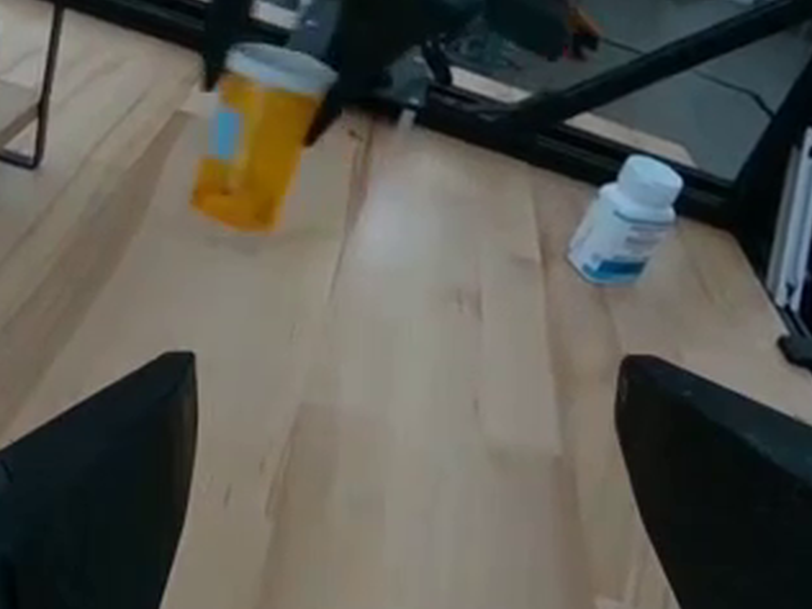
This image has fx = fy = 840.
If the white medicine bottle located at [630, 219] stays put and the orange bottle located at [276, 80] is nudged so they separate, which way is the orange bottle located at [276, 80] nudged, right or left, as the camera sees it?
Left
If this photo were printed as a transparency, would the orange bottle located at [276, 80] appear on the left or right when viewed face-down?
Right
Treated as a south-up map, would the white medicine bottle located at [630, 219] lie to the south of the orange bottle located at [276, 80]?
No
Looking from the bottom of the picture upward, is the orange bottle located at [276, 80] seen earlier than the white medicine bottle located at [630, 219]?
No
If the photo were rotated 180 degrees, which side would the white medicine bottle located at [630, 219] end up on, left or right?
Left
